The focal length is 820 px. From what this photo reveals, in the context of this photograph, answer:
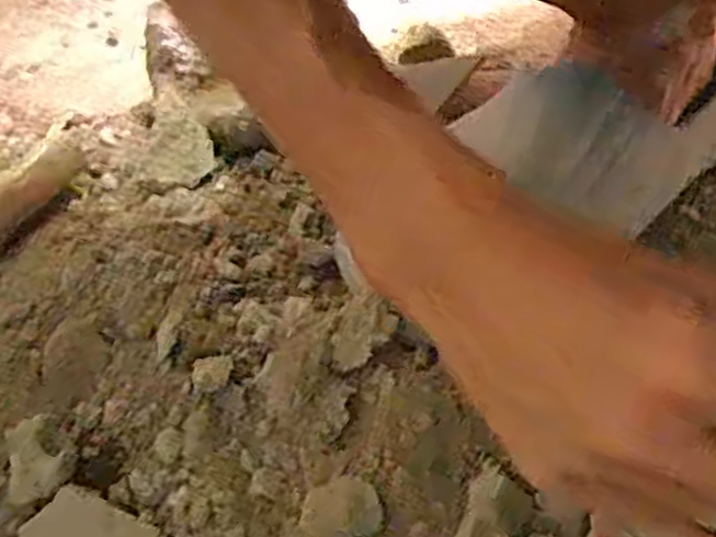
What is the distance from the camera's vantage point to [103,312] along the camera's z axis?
411mm

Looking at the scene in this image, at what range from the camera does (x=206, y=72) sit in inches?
21.90

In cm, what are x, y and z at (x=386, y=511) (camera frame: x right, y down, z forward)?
(1.2, 9.9, 32.8)

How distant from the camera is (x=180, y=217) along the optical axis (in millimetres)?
469

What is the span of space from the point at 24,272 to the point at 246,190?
0.136 meters

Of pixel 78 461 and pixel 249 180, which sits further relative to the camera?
pixel 249 180

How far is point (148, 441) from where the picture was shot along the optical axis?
1.186 ft

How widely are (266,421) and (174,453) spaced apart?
0.043 m

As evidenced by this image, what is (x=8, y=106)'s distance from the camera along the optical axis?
2.034 feet

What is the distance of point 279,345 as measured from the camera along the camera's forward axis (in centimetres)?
37.7

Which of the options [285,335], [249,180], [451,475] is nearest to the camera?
[451,475]

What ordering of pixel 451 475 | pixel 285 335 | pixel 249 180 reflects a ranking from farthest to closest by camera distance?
pixel 249 180
pixel 285 335
pixel 451 475

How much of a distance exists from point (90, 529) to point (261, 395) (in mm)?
92

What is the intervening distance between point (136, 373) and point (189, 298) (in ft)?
0.144

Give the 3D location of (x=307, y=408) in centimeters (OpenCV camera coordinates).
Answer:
(-2.2, 6.1, 35.4)

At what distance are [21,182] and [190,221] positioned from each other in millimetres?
112

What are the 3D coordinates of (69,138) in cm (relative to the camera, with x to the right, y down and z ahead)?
(-19.3, -8.6, 55.6)

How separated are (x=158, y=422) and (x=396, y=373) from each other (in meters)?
0.110

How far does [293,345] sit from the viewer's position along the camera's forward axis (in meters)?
0.371

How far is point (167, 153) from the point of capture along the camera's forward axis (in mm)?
515

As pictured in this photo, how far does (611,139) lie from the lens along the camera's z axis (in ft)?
1.330

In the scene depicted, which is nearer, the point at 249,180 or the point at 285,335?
the point at 285,335
